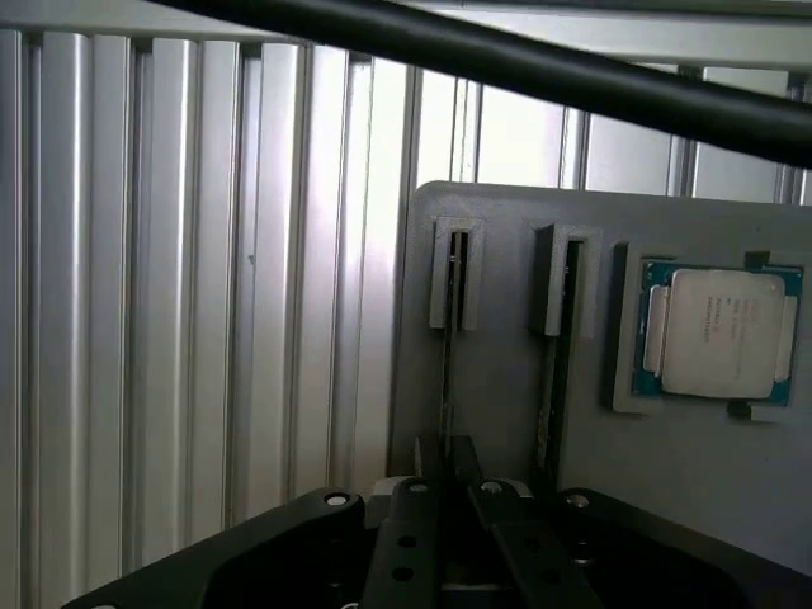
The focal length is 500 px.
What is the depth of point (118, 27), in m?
0.181
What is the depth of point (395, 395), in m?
0.187
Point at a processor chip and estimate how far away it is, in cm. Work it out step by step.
Pixel: (717, 326)
Edges: (640, 325), (793, 336)
Apparent span = sqrt((793 - 640)**2 + (336 - 325)**2) = 153 px
Actual span ~ 5.2 cm
Distance = focal length * actual span / apparent span = 500 * 5.2 / 153 = 17.0 cm
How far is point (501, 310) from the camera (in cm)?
17.9
